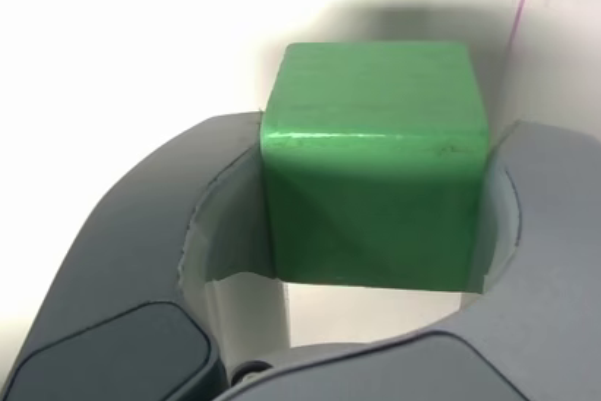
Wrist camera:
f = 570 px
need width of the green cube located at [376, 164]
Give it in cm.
3.8 cm
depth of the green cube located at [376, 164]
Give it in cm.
9.9 cm
